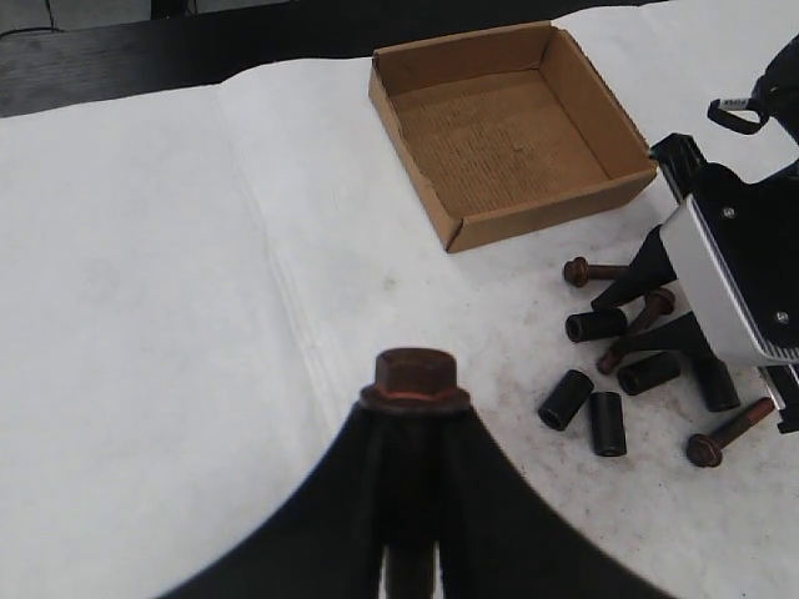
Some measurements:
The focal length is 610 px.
Q1. Ignore everything else; how wide is the cardboard box?
A1. 6.5 in

Q2. From where this photo was taken, how far away is the rusty brown bolt seen at (658, 302)?
A2. 15.7 in

Q3. i need the depth for the cardboard box
A3. 18.4 in

Q4. Work out how far the rusty brown bolt seen at (658, 302) is from the cardboard box seen at (514, 140).
A4. 6.3 in

